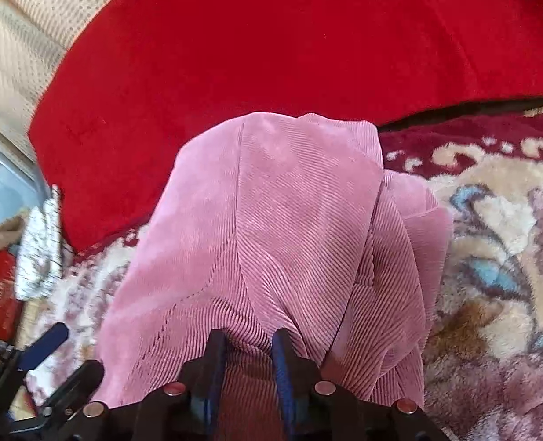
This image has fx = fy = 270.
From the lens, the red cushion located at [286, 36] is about 30.1cm away.
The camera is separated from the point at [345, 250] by 12.0cm.
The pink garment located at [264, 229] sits 13.8cm from the camera.
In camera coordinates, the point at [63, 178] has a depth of 61.0cm.
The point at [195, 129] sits 40.1cm from the camera.
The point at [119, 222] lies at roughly 53.2cm from the camera.
